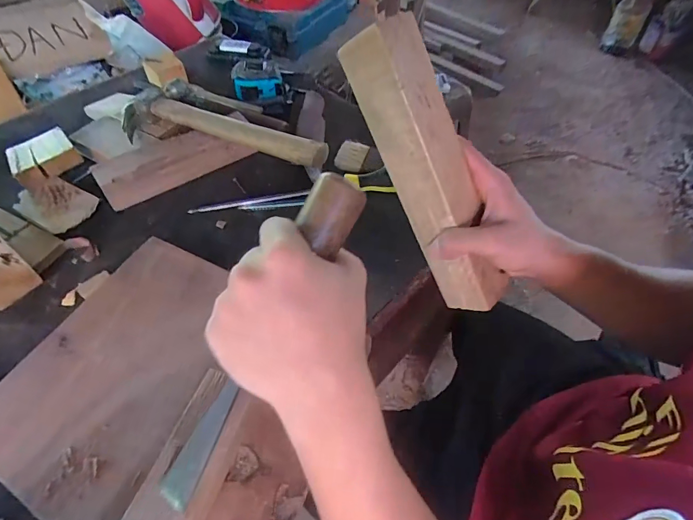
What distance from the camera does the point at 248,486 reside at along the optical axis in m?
0.285

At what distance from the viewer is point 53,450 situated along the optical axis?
0.953ft

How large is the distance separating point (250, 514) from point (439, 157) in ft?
0.941

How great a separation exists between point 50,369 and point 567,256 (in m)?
0.435

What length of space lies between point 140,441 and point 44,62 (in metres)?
0.666

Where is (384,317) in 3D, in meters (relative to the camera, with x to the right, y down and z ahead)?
(0.038, 0.057, 0.405)

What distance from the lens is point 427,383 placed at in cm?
107.0

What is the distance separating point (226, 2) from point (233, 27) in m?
0.049

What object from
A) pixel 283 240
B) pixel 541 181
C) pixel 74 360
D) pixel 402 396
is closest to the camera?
pixel 283 240

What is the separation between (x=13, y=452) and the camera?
0.287 m

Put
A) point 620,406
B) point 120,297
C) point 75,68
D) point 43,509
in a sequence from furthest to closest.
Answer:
point 75,68, point 620,406, point 120,297, point 43,509

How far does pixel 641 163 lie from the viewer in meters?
1.844

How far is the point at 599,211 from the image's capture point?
5.013ft

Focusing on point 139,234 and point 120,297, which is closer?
point 120,297

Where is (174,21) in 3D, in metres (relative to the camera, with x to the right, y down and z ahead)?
(-0.336, -0.466, 0.750)

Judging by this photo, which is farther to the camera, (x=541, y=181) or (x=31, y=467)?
(x=541, y=181)

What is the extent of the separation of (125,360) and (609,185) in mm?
1828

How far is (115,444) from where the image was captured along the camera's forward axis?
0.299 metres

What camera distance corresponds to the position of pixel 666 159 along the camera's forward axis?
6.129 feet

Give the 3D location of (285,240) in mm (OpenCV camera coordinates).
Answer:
(-32, -11, 209)

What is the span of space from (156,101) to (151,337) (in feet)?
1.005

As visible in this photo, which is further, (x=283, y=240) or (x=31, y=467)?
(x=31, y=467)

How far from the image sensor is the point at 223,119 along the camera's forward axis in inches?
18.37
